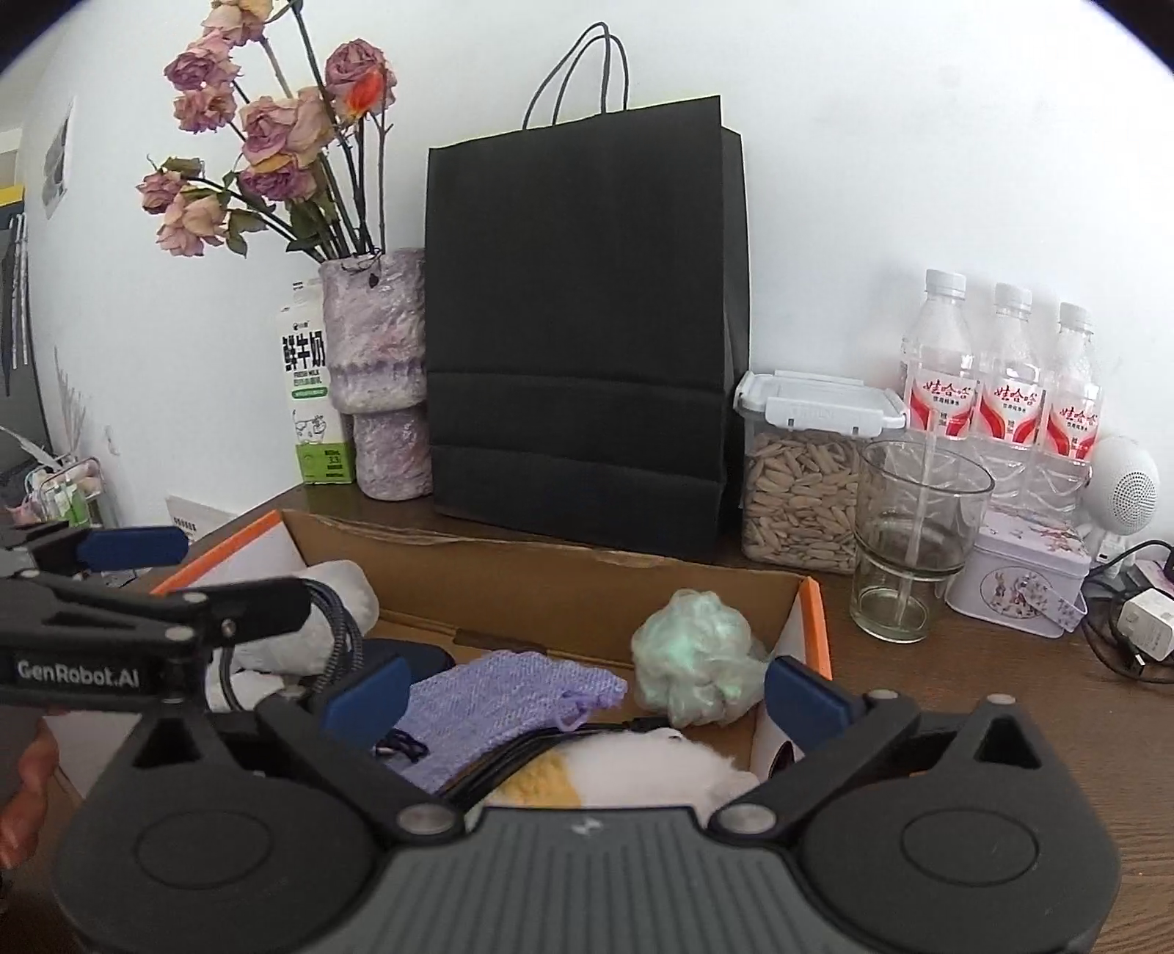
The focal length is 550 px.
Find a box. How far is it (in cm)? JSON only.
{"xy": [1021, 561], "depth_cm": 28.0}
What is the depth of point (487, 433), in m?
0.439
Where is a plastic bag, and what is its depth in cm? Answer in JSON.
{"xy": [698, 657], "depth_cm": 22.7}
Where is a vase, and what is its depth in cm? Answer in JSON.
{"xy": [373, 310], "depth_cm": 42.7}
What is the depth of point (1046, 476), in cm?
31.9
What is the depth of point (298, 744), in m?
0.068
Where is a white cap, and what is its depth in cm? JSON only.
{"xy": [939, 282], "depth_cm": 31.3}
